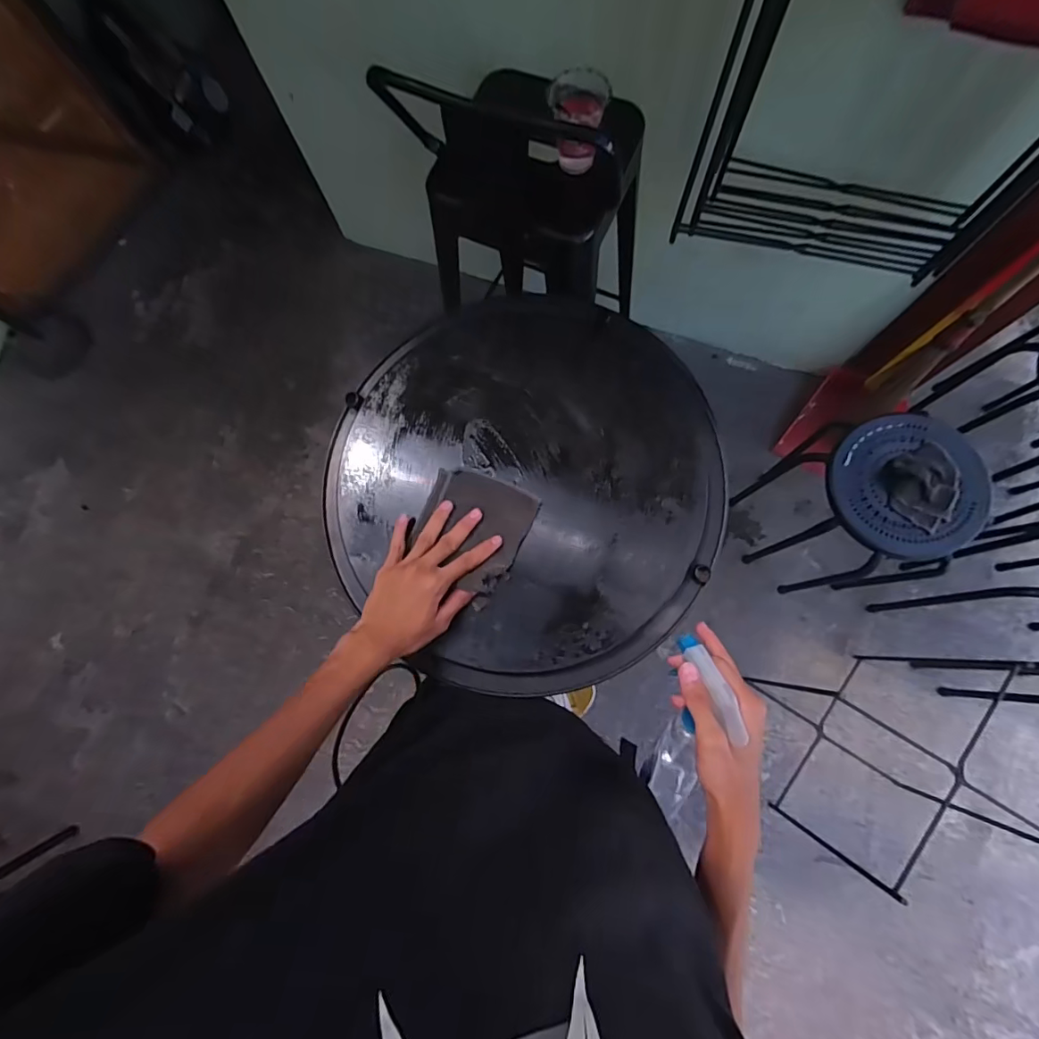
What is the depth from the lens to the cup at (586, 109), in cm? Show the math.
Edges: (590, 67), (563, 171)
True size across the line of sight ~ 16.4 cm
Apparent size = sqrt((590 - 563)**2 + (171 - 67)**2) = 107 px
Focal length ~ 500 px
Distance = focal length * true size / apparent size = 500 * 16.4 / 107 = 76.6 cm
